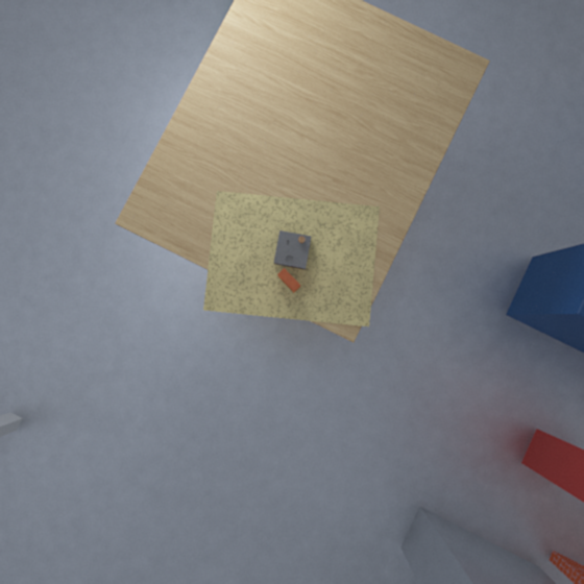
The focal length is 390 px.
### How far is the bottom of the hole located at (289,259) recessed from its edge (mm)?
5 mm

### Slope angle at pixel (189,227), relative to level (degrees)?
0°

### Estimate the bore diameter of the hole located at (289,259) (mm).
23 mm

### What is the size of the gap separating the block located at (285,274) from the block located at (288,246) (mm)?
13 mm

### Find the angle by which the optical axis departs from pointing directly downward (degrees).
4°

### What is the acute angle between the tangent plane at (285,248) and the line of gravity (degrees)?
88°

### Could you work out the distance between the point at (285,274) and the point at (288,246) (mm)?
94 mm

